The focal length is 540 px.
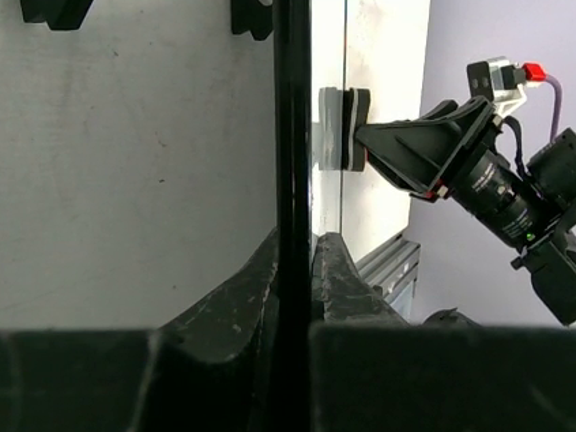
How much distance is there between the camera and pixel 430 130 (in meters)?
0.457

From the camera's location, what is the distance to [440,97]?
79.5 cm

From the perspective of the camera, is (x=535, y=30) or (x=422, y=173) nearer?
(x=422, y=173)

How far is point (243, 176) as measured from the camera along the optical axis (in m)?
0.371

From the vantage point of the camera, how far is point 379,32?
55.8 centimetres

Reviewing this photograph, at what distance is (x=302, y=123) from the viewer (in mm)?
85

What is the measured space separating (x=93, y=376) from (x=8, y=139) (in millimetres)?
210

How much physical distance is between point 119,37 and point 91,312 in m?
0.134

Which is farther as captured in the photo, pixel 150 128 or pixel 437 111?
pixel 437 111

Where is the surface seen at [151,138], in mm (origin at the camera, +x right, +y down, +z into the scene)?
(-72, -41, 286)

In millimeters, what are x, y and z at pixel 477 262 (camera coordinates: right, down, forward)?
(299, 73, 830)

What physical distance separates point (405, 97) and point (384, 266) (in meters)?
0.230

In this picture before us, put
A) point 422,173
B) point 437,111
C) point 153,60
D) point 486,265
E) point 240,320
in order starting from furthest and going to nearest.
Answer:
point 486,265
point 437,111
point 422,173
point 153,60
point 240,320

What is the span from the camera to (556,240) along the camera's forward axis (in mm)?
478

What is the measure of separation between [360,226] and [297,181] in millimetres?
528

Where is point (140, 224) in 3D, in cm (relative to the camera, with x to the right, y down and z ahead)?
(-7.8, 0.4, 29.1)

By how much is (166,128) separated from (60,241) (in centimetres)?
8.3

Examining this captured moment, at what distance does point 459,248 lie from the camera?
840 mm

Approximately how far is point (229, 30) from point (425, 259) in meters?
0.632

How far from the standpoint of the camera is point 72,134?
0.241 m

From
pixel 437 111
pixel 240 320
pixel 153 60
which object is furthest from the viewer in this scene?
pixel 437 111

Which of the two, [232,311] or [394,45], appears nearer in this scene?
[232,311]

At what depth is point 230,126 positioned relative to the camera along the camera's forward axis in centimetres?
34.7
